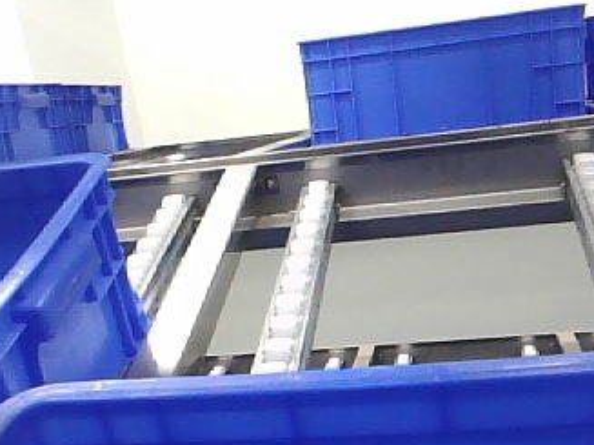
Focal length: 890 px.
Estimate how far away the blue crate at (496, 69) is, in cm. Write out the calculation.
Physical size ≈ 42.2 cm
Edge pixels: (310, 95), (584, 59)
Apparent size = √((584 - 310)² + (95 - 59)²) = 276 px
Distance from the camera = focal length × physical size / apparent size = 890 × 42.2 / 276 = 136.1 cm
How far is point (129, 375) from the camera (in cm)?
72.0
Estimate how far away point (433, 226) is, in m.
1.063
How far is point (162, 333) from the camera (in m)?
0.766
